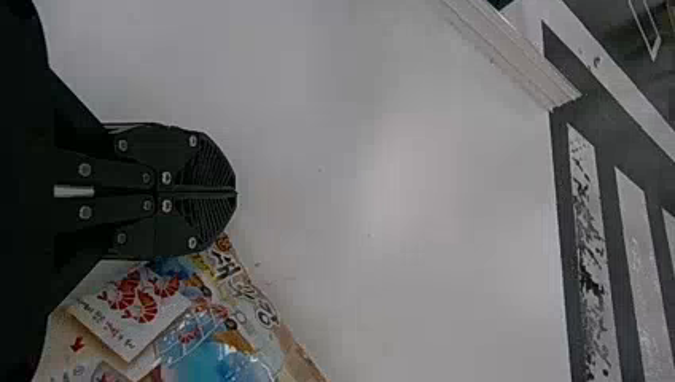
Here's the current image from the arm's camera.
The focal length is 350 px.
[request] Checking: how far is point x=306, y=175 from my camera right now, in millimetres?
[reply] It's about 263 millimetres away.
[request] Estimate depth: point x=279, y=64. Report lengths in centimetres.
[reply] The camera is 28 centimetres from point x=279, y=64.
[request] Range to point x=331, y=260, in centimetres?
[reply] Somewhere near 26 centimetres.
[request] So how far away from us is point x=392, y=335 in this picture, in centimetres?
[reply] About 27 centimetres from the camera.
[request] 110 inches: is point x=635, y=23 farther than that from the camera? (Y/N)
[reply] Y.
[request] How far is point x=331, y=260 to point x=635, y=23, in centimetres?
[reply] That's roughly 609 centimetres.
